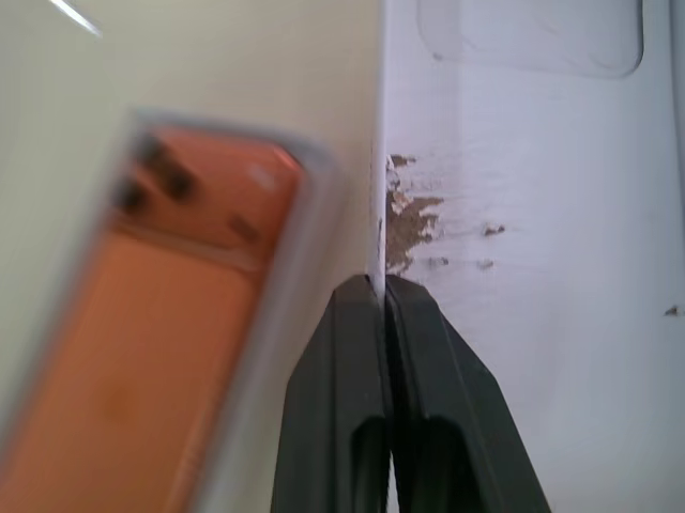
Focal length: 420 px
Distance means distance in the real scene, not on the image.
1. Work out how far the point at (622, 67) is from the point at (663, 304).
roughly 75 millimetres
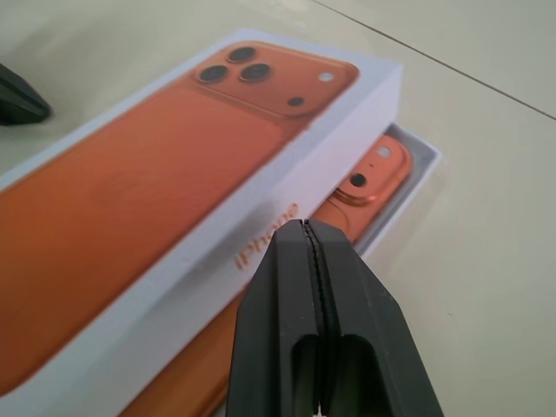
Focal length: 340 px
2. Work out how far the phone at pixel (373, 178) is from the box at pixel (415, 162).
roughly 33 millimetres
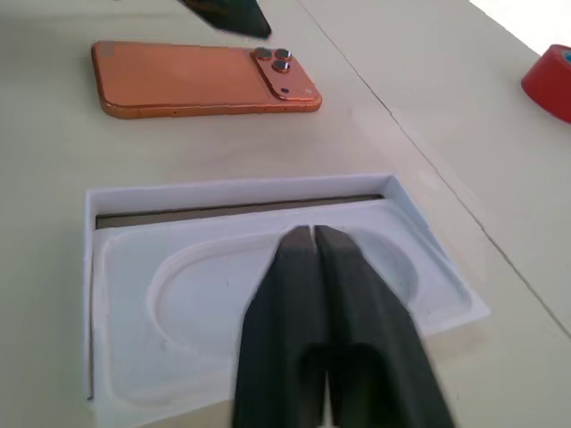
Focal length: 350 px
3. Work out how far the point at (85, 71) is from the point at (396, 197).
roughly 243 millimetres
